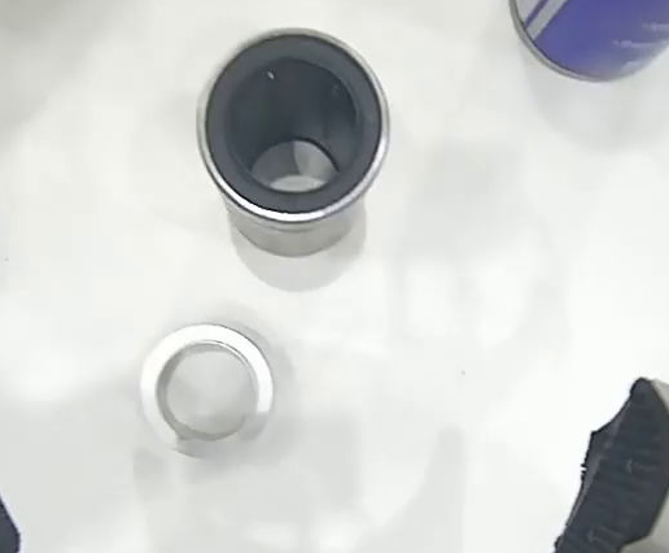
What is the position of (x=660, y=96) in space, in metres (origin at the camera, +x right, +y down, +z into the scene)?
(0.124, -0.068, 0.253)

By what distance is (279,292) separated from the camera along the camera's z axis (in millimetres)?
239

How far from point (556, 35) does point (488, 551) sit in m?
0.191

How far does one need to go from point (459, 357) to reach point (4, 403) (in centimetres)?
17.6

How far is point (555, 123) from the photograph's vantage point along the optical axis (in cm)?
25.0

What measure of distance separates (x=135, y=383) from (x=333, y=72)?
0.438 feet

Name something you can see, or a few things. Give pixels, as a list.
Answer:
- ring (208, 380)

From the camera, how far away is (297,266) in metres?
0.240

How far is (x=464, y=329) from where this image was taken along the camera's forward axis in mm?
240

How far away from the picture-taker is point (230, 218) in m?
0.237

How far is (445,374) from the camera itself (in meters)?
0.238

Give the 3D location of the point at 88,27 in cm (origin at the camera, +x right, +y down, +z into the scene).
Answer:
(-9.2, -9.1, 24.5)

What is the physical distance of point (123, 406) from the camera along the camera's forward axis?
0.232 metres

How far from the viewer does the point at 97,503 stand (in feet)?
0.748

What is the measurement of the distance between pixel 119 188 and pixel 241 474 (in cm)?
11.7
